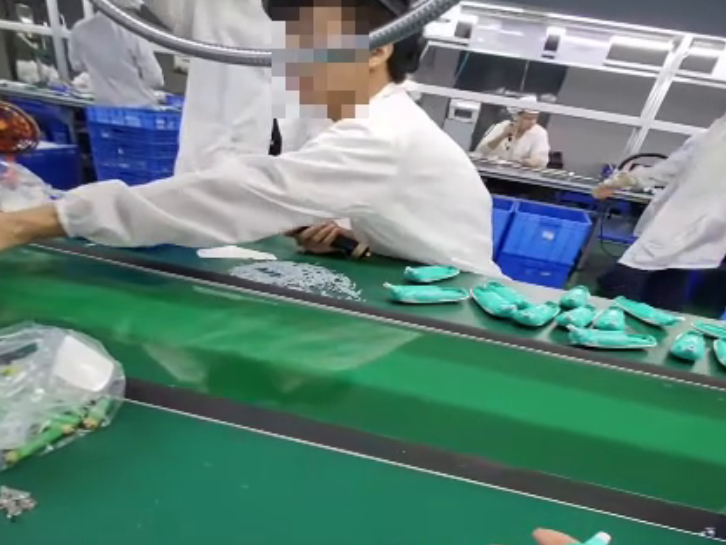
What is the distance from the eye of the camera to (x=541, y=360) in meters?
0.896

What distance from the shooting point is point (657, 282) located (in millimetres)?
2384

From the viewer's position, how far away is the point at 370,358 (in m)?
1.088

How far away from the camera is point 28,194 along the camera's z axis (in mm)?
985

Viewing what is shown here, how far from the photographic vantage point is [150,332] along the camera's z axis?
2.812 feet

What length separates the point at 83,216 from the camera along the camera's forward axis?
2.453 feet

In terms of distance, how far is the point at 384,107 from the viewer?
1.008 meters

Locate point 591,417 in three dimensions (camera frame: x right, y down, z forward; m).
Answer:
(0.357, 0.294, 0.791)

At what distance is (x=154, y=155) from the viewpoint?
3296 mm

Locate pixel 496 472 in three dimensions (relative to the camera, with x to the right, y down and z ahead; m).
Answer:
(0.107, 0.210, 0.399)

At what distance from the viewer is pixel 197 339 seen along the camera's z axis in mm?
902
